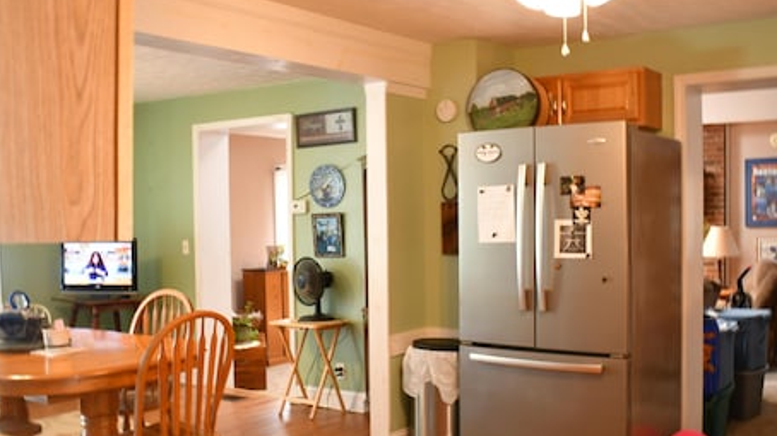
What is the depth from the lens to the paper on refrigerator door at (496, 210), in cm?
429.7
